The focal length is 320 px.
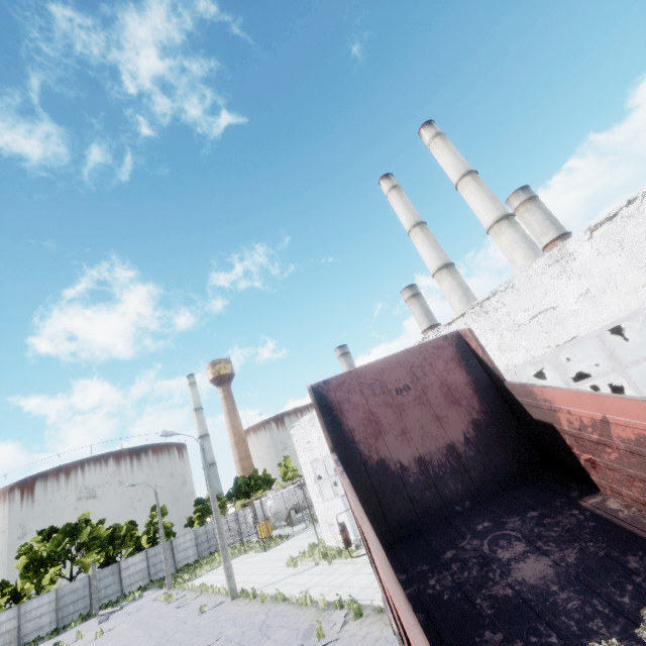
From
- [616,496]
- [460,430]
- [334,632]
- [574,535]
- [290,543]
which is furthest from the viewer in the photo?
[290,543]

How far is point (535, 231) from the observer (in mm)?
69188

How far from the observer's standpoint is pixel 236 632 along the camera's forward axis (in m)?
13.5

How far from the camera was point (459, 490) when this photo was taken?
4840mm

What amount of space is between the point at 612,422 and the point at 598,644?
2079mm

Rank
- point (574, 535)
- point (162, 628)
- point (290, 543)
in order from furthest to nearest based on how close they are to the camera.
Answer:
point (290, 543) > point (162, 628) > point (574, 535)

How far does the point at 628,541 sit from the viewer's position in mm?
3314

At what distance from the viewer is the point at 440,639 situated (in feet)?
9.89

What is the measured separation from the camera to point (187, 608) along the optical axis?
2081 centimetres

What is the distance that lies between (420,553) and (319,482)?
1855cm

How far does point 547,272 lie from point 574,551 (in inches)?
384

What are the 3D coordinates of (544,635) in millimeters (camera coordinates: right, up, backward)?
(1885, -2658, -2748)

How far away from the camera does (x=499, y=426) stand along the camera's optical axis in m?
5.24

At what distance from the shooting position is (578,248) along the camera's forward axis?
33.3ft

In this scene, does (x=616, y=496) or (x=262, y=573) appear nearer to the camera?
(x=616, y=496)

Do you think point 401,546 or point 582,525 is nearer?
point 582,525

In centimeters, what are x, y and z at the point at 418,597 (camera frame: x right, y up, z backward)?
(105, -300, -354)

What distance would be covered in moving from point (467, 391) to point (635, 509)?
7.71 ft

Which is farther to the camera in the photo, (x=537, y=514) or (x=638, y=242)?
(x=638, y=242)

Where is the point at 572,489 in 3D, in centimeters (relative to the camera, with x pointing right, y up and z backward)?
(334, -222, -432)

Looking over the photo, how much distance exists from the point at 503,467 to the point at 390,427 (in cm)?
177

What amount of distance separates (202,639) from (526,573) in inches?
687

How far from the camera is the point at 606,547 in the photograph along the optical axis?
3334 millimetres
